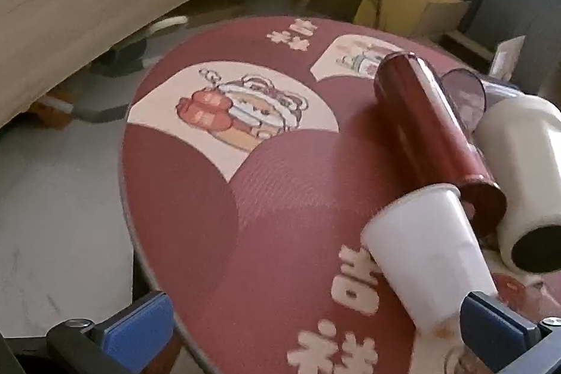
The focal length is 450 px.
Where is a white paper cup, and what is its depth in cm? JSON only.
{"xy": [423, 244], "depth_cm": 21.9}
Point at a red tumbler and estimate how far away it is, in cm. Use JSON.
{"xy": [419, 115], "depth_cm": 32.1}
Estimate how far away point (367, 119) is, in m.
0.387
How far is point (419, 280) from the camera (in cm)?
21.7
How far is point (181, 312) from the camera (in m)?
0.200
